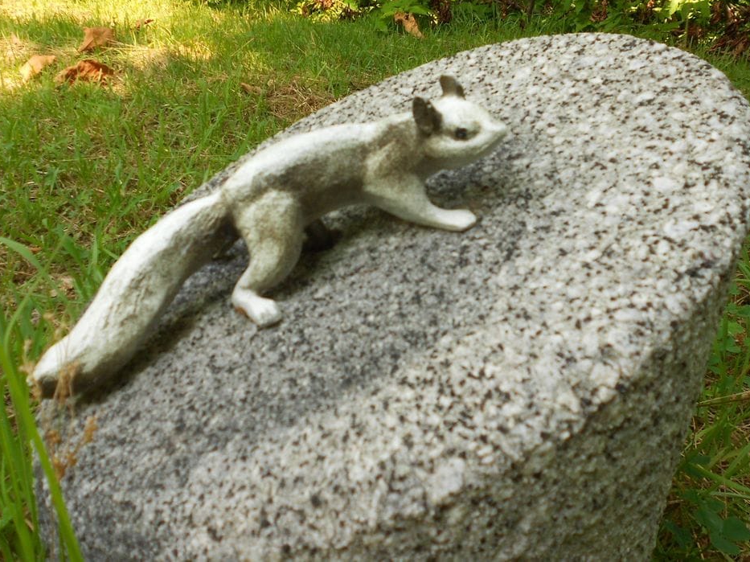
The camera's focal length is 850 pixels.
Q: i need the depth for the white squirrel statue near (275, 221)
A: 46.5 cm
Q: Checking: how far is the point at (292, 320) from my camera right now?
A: 46.9 cm
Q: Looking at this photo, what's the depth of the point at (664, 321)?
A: 38.8 cm
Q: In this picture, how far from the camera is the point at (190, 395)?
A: 44.8 cm
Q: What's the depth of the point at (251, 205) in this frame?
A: 46.8 cm
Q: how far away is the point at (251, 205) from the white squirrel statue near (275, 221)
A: 1.7 cm
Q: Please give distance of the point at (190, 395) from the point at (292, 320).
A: 6.7 cm
